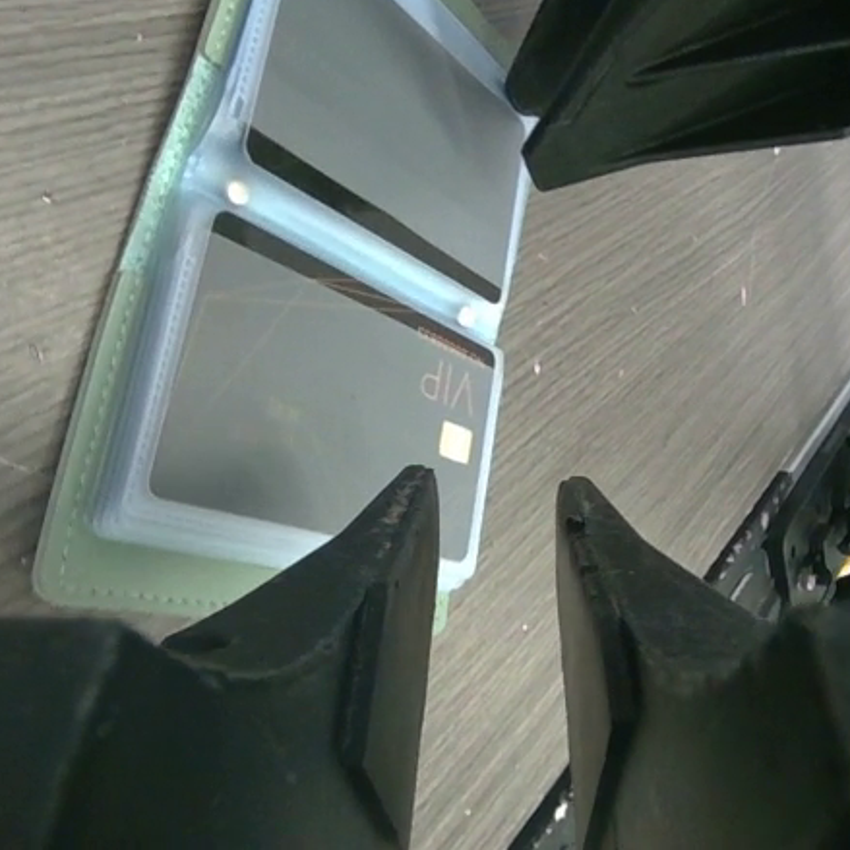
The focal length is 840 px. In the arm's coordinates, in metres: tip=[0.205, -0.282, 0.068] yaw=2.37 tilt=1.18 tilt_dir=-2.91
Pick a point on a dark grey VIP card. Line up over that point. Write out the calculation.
Dark grey VIP card: pixel (333, 390)
Spot straight below the gripper: (343, 480)
Offset right in the image ≈ -0.003 m
Offset up in the image ≈ 0.018 m
Image right, in the arm's axes = (cos(yaw), sin(yaw)) = (cos(2.37), sin(2.37)) = (-0.717, 0.697)
Image up, in the arm's axes = (-sin(yaw), cos(yaw)) = (-0.697, -0.717)
Move = offset right * image right + offset up * image up = -0.003 * (-0.717, 0.697) + 0.018 * (-0.697, -0.717) = (-0.010, -0.015) m
Target = tip + move = (0.205, -0.282) + (-0.010, -0.015) = (0.195, -0.297) m
Length of the move = sqrt((-0.010)^2 + (-0.015)^2) = 0.018 m
Lined up to begin with (within 0.02 m)? 0.018 < 0.02, so yes
